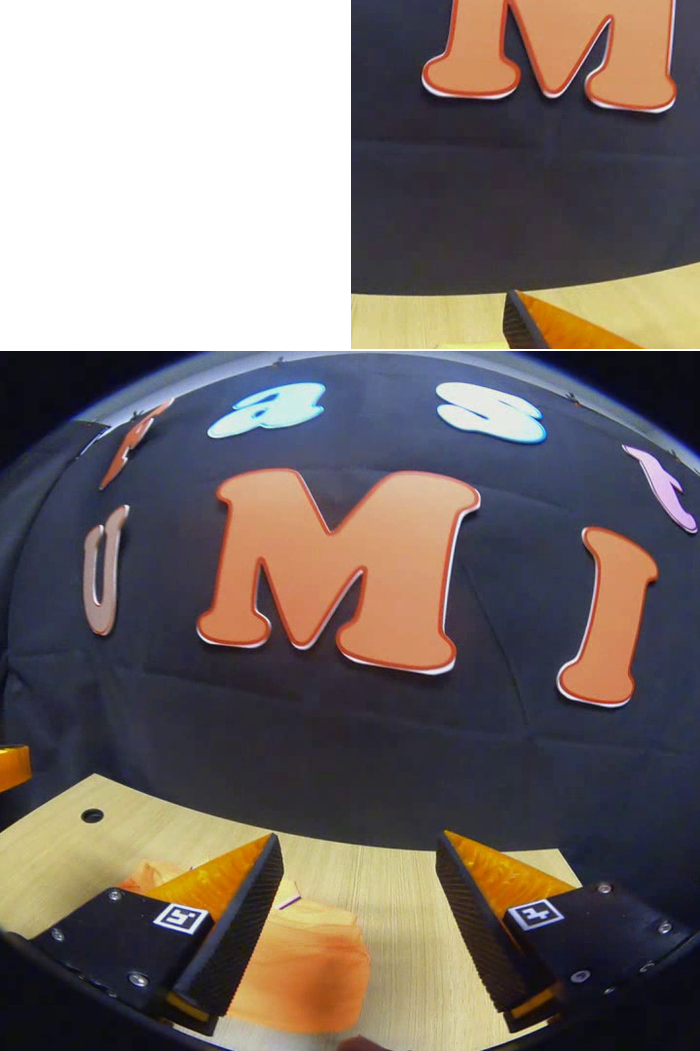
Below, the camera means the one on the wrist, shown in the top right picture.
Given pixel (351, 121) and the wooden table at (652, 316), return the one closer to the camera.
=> Going with pixel (351, 121).
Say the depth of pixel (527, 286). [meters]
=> Somewhere near 0.624 meters.
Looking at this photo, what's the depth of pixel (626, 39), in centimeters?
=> It's 42.7 centimeters away.
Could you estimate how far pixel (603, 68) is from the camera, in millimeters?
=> Maybe 439 millimeters.
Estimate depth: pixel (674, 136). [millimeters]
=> That's 540 millimeters.
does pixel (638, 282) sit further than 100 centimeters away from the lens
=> no
